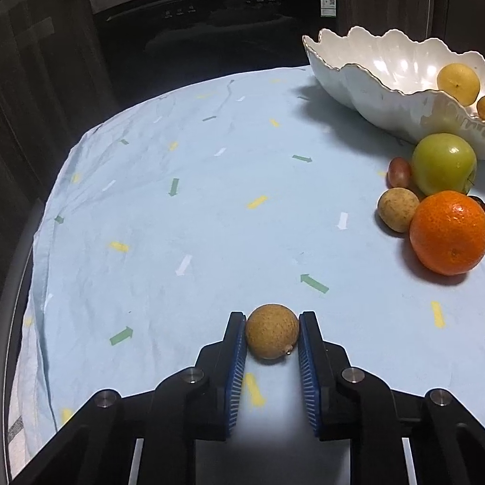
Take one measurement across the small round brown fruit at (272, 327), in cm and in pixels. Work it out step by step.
Physical span ~ 2.4 cm
Edge pixels: (272, 303), (272, 361)
Span in the image = 361 - 303 = 58 px
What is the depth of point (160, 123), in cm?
27.5
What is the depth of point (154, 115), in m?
0.291
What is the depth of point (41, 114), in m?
0.317
